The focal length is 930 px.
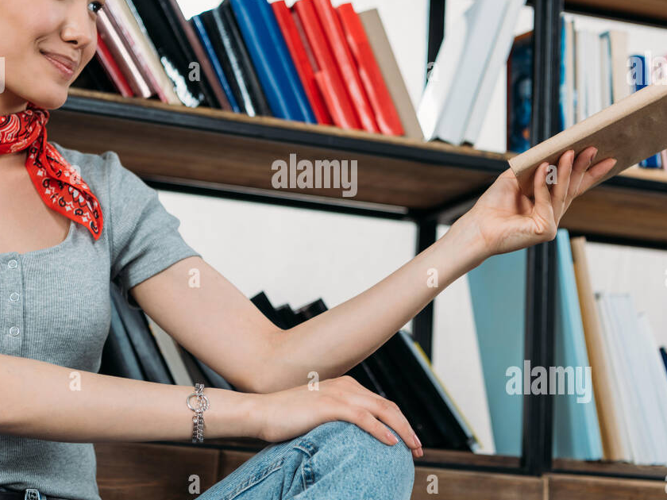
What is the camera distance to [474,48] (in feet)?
5.28

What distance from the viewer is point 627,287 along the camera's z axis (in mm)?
2117

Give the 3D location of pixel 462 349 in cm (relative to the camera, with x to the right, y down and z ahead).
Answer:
(28, 22, 205)

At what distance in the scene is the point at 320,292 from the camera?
200cm

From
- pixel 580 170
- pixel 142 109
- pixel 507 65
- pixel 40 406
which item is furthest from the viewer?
pixel 507 65

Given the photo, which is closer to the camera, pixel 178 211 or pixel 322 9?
pixel 322 9

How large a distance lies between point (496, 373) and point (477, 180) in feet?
1.17

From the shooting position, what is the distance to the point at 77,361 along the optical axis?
1.11m

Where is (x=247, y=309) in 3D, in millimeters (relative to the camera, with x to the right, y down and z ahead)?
(-110, 76, 1190)

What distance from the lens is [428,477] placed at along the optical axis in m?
1.46

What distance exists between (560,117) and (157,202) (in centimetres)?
77

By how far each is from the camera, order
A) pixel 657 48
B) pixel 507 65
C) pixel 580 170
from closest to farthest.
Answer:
pixel 580 170 → pixel 507 65 → pixel 657 48

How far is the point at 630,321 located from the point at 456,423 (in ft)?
1.24

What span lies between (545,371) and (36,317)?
877 millimetres

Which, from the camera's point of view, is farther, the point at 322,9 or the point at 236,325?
the point at 322,9

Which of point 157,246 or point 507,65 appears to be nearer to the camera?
point 157,246

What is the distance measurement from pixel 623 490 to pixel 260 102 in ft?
2.87

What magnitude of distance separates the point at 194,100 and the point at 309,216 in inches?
21.6

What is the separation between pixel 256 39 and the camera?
1.52 m

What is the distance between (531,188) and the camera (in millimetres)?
1148

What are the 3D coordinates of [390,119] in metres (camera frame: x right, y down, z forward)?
(0.10, -0.22, 1.59)

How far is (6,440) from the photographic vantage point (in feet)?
3.33

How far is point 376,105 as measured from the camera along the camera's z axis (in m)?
1.58
